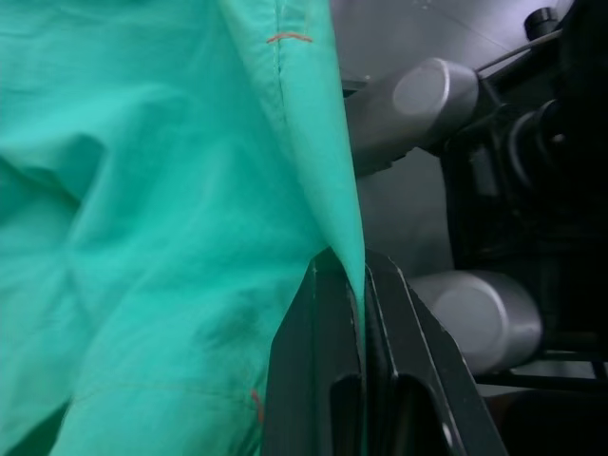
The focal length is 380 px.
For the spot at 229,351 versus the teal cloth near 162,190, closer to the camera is the spot at 229,351.
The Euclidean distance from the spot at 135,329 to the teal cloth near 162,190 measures four centimetres.
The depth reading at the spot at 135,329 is nine centimetres.
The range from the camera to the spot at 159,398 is seven centimetres.
